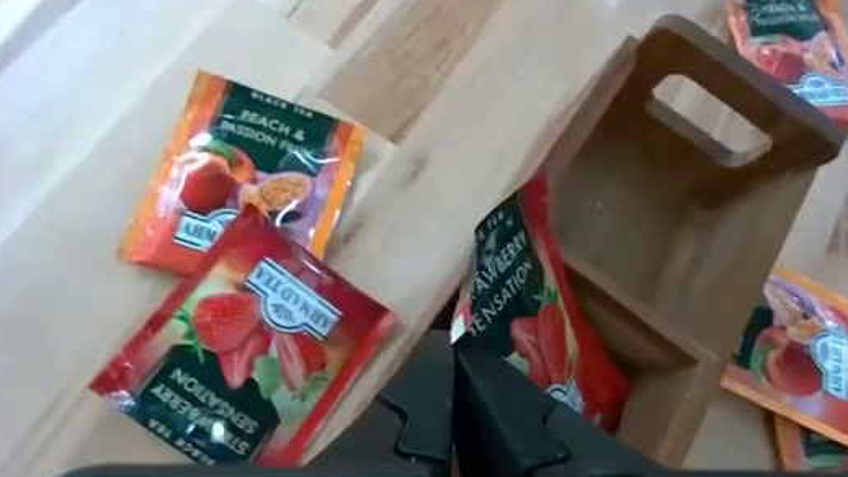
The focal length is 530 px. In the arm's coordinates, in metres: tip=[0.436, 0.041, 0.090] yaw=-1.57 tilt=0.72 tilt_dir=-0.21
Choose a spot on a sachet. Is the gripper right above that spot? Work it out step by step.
Sachet: at (530, 322)
Spot straight below the gripper: (401, 402)
Error right in the image ≈ 0.023 m
Error up in the image ≈ 0.013 m
Image right, in the arm's axes = (cos(yaw), sin(yaw)) = (cos(-1.57), sin(-1.57)) = (0.001, -1.000)
Image up, in the arm's axes = (-sin(yaw), cos(yaw)) = (1.000, 0.001)
Move = error right × image right + error up × image up = 0.023 × (0.001, -1.000) + 0.013 × (1.000, 0.001) = (0.013, -0.023) m
Goal = tip + move = (0.436, 0.041) + (0.013, -0.023) = (0.449, 0.018) m
Distance to move = √(0.013² + (-0.023)²) = 0.026 m
Lined up (within 0.02 m)? 0.026 ≥ 0.02, so no
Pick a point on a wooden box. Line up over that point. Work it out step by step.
Wooden box: at (669, 298)
Spot straight below the gripper: (401, 402)
Error right in the image ≈ 0.092 m
Error up in the image ≈ 0.034 m
Image right, in the arm's axes = (cos(yaw), sin(yaw)) = (cos(-1.57), sin(-1.57)) = (0.001, -1.000)
Image up, in the arm's axes = (-sin(yaw), cos(yaw)) = (1.000, 0.001)
Move = error right × image right + error up × image up = 0.092 × (0.001, -1.000) + 0.034 × (1.000, 0.001) = (0.034, -0.092) m
Goal = tip + move = (0.436, 0.041) + (0.034, -0.092) = (0.470, -0.051) m
Distance to move = √(0.034² + (-0.092)²) = 0.098 m
Already lined up (within 0.02 m)? 0.098 ≥ 0.02, so no
